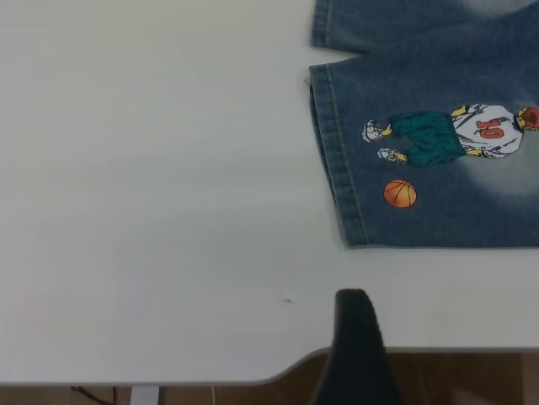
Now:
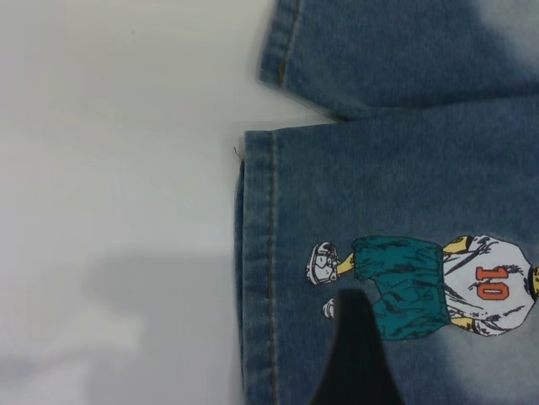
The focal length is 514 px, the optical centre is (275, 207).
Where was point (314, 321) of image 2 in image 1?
[373, 161]
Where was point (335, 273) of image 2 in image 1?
[381, 135]
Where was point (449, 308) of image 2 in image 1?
[463, 146]
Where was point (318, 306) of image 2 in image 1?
[374, 153]
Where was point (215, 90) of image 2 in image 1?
[286, 56]
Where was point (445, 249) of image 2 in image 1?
[452, 114]
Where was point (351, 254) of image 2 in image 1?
[389, 124]
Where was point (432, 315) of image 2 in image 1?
[452, 150]
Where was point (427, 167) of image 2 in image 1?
[427, 70]
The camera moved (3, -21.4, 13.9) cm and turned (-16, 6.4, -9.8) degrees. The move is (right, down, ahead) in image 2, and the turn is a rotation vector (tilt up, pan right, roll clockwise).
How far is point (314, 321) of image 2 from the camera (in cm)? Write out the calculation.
Match in image 1: (373, 161)
Lens distortion: small
With the camera's turn undone = (373, 161) rotated by (16, -6.4, 9.8) degrees = (338, 25)
Parallax in y = 25 - 321 = -296 px
Pixels from centre = 25 - 207 = -182 px
Depth = (focal length * move down - pixels from centre * move ahead) / parallax = (514 * (-21.4) - (-182) * 13.9) / (-296) = (-10999.6 - (-2529.8)) / (-296) = -8469.8 / (-296) = 28.6 cm
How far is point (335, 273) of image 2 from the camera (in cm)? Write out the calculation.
Match in image 1: (381, 135)
Lens distortion: small
With the camera's turn undone = (381, 135) rotated by (16, -6.4, 9.8) degrees = (352, -2)
Parallax in y = -2 - 273 = -275 px
Pixels from centre = -2 - 207 = -209 px
Depth = (focal length * move down - pixels from centre * move ahead) / parallax = (514 * (-21.4) - (-209) * 13.9) / (-275) = (-10999.6 - (-2905.1)) / (-275) = -8094.5 / (-275) = 29.4 cm
